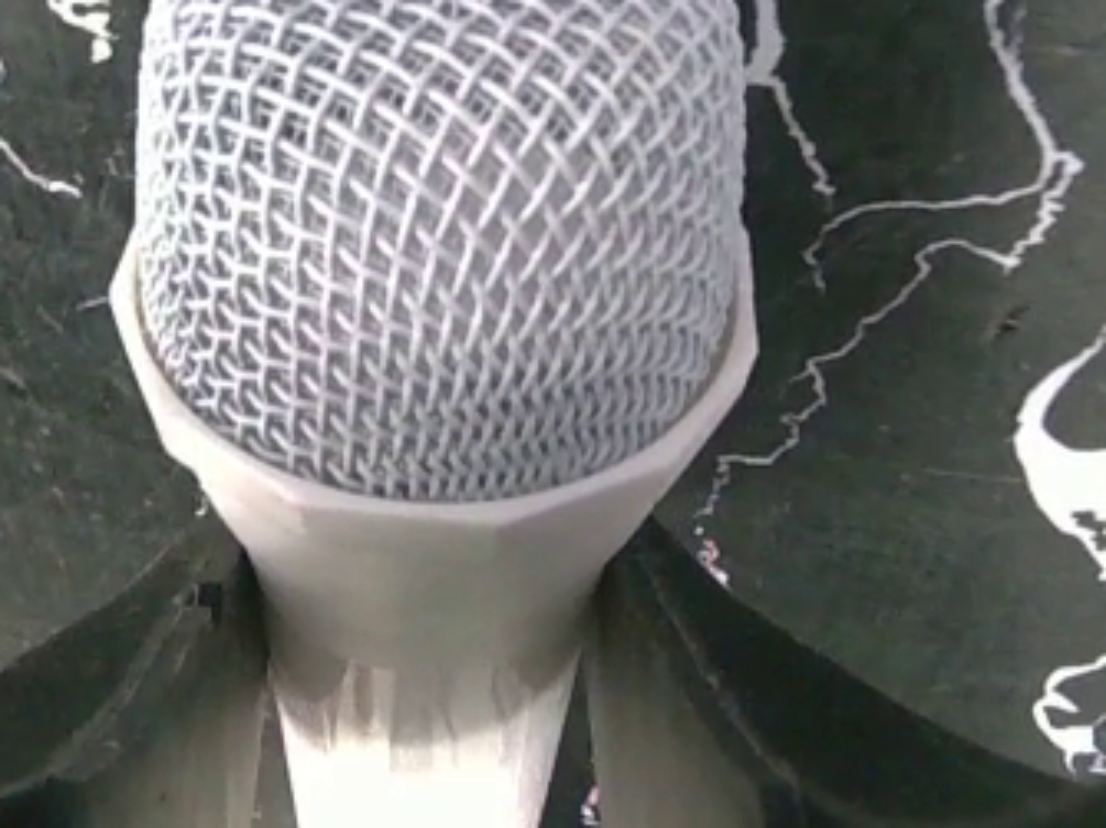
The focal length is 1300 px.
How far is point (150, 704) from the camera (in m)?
0.084
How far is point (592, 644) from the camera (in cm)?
13.1
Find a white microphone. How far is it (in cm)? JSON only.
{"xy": [430, 291], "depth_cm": 8.2}
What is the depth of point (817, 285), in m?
0.127
